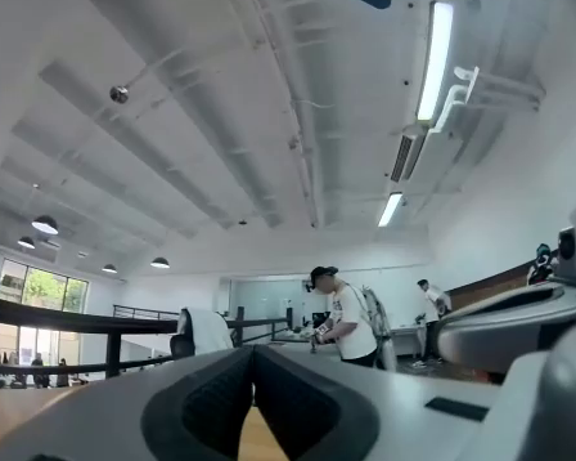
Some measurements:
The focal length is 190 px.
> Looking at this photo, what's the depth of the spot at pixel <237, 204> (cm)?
457.6
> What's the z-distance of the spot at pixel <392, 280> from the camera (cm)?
424.3
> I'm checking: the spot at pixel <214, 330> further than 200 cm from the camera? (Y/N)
N
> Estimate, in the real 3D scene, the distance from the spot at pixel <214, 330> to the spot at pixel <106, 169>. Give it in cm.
422.5
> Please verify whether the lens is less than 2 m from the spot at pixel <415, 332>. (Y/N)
N
